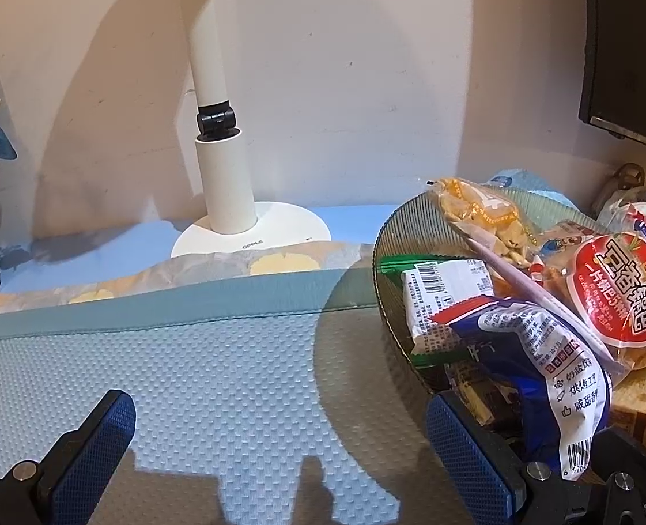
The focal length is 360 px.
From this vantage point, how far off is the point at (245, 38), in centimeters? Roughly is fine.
The point at (245, 38) sits about 30 cm away.

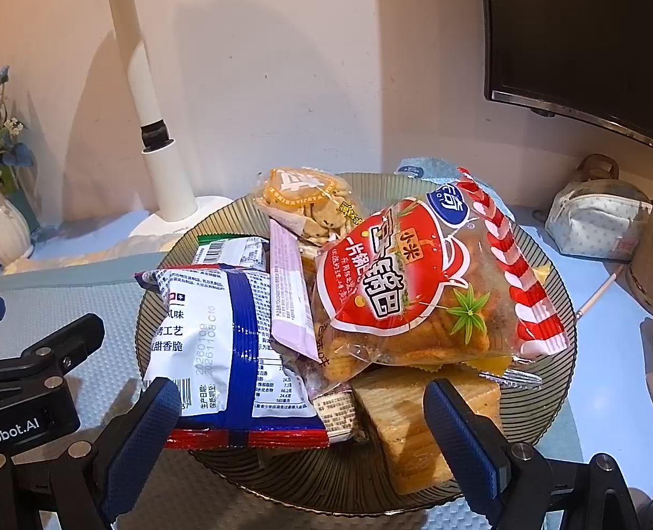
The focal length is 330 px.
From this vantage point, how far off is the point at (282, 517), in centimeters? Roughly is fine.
The point at (282, 517) sits about 15 cm away.

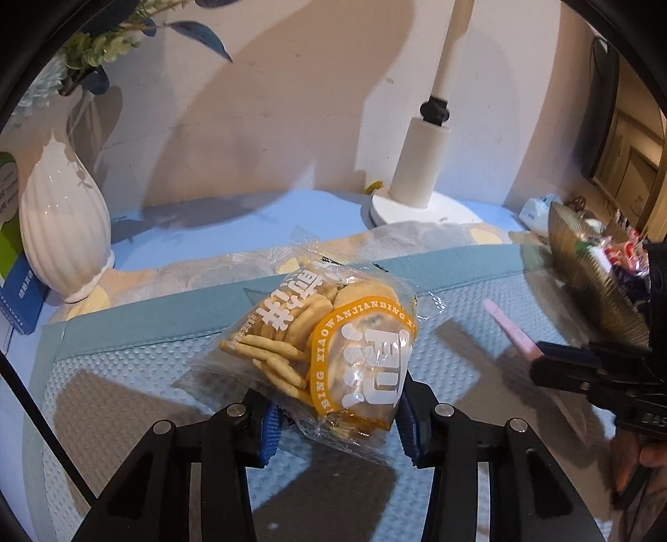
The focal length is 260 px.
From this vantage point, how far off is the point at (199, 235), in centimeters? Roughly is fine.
The point at (199, 235) sits about 22 cm away.

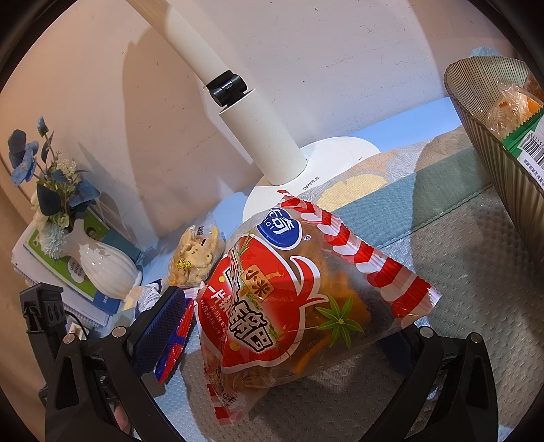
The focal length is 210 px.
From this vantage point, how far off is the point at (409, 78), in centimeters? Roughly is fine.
The point at (409, 78) sits about 17 cm away.

